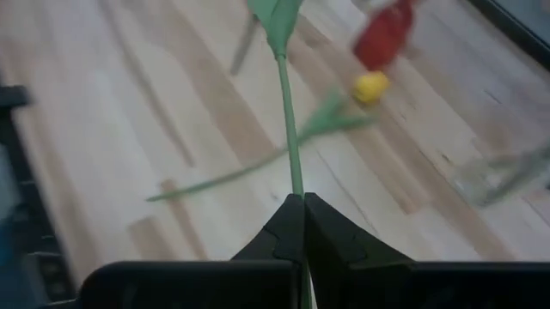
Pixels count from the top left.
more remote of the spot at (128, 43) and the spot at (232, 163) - the spot at (128, 43)
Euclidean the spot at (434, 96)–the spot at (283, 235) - 42.0 cm
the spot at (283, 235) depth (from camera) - 7.0 cm
